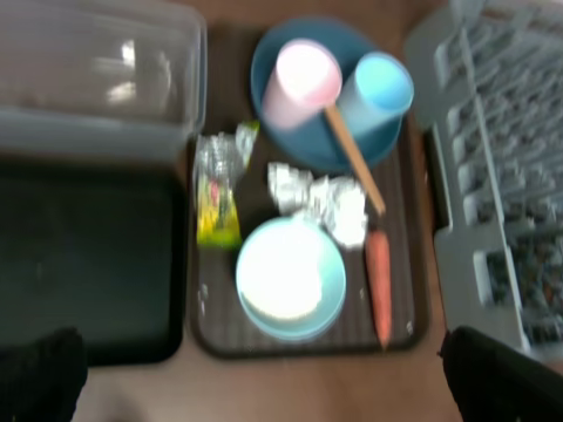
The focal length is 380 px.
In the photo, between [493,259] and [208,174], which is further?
[493,259]

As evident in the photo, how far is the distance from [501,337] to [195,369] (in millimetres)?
335

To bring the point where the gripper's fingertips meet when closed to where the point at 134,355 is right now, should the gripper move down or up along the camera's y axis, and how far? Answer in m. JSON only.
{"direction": "down", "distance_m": 0.107}

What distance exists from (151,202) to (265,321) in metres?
0.17

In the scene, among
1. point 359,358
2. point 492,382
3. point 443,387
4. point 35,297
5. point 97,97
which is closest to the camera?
point 492,382

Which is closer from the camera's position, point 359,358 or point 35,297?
point 35,297

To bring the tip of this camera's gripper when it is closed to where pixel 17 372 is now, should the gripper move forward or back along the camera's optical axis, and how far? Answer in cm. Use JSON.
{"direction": "back", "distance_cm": 2.7}

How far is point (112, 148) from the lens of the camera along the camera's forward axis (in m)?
0.37

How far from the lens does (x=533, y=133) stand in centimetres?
61.4

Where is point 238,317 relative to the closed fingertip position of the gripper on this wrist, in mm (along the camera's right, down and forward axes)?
(-41, 80, 311)

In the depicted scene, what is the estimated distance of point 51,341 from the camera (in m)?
0.08

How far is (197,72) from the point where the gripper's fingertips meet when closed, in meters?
0.32

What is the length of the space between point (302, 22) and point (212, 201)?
0.25m

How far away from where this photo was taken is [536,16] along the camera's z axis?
580 millimetres

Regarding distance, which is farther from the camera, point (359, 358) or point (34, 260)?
point (359, 358)

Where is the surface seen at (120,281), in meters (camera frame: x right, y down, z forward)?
(-0.161, 0.071, 0.372)

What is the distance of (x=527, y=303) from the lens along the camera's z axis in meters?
0.54

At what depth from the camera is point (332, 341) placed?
43.7 centimetres

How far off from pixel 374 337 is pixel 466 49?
1.230ft

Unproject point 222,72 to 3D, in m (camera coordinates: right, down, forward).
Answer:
(-0.074, -0.172, 0.469)

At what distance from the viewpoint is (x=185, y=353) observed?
378 mm

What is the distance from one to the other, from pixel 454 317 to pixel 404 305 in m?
0.07

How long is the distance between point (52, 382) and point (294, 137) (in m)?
0.43

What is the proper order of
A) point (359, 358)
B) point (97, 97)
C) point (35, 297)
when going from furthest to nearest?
1. point (359, 358)
2. point (97, 97)
3. point (35, 297)

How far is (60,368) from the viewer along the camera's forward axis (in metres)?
0.08

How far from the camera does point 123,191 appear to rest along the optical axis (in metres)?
0.39

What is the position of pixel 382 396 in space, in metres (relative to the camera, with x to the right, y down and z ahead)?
(0.117, 0.216, 0.445)
